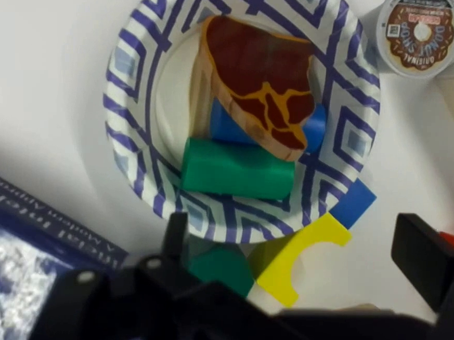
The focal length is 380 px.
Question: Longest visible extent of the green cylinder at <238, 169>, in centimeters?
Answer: 6.5 centimetres.

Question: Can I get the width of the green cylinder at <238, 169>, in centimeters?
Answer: 3.1 centimetres.

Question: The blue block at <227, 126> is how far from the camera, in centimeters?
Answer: 21.4 centimetres.

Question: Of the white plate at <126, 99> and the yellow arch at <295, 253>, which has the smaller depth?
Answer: The white plate.

